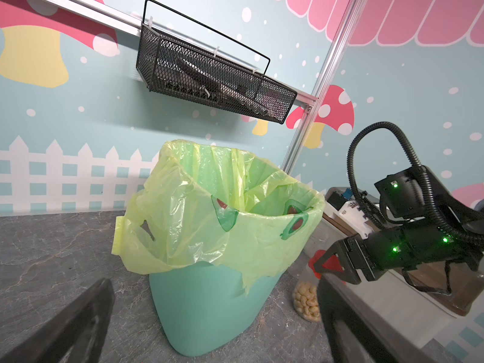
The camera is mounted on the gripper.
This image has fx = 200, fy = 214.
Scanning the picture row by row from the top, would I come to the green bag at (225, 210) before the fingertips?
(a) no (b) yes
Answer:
(b)
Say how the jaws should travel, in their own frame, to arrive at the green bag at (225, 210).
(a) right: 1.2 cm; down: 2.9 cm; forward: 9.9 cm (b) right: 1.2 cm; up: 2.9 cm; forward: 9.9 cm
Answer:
(a)
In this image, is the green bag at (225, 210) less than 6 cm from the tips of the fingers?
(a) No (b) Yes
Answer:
(a)
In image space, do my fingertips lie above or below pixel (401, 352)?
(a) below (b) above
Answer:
(b)
